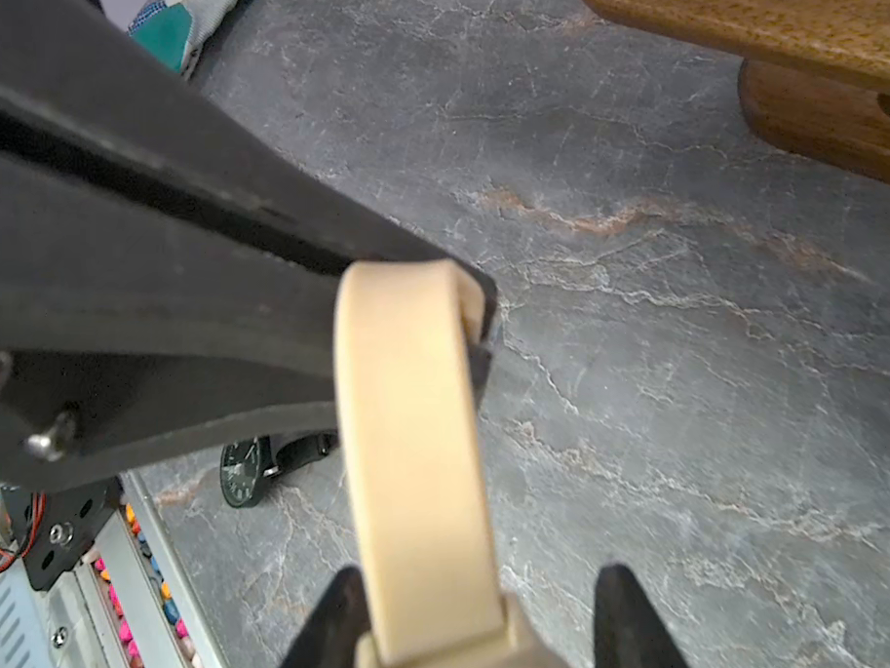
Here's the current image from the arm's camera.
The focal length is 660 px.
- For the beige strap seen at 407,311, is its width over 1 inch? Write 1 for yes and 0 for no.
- 0
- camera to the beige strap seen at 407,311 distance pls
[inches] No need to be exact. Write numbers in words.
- three inches
